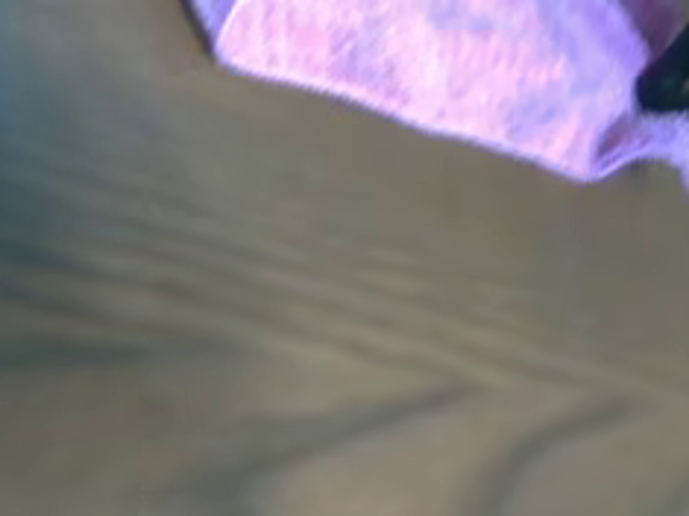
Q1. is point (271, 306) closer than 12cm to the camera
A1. no

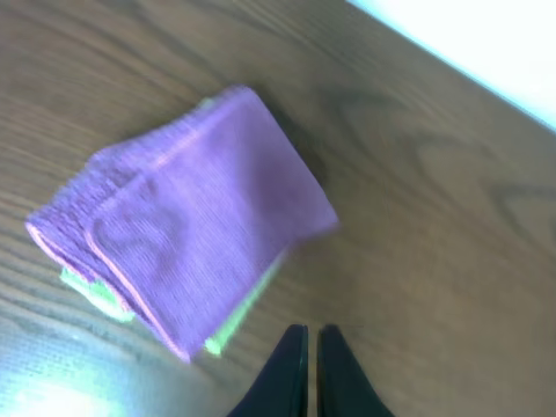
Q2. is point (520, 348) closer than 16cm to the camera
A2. no

